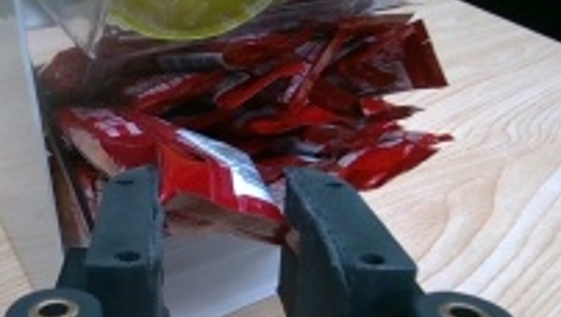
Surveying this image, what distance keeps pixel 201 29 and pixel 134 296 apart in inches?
3.94

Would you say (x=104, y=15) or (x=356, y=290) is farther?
(x=104, y=15)

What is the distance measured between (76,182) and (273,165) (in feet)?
0.195

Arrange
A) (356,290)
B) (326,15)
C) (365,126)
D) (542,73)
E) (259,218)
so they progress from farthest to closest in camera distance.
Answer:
(542,73) > (365,126) > (326,15) > (259,218) > (356,290)

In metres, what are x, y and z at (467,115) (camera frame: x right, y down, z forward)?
(0.122, -0.028, 0.435)

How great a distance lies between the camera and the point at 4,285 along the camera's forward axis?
0.794ft

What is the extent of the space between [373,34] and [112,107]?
8.3cm

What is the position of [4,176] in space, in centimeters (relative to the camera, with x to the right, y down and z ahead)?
(-11.5, 0.7, 23.7)

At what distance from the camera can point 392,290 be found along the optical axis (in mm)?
79

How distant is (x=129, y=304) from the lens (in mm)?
75

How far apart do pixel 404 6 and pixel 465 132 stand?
225mm

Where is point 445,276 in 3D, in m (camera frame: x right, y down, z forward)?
(0.076, 0.056, 0.302)

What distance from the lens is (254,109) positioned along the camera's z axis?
0.183m

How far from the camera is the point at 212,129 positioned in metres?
0.179

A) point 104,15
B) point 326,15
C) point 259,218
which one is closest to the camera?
point 259,218

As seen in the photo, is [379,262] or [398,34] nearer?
[379,262]

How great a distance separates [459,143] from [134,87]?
28.0 centimetres

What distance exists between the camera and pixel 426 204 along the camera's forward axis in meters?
0.346

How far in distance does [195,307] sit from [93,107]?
11.7 cm

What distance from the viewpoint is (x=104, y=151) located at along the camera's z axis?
0.135 metres

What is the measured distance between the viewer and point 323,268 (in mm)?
85

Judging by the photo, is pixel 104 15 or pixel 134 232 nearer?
pixel 134 232

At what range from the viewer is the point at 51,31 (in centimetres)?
16.5
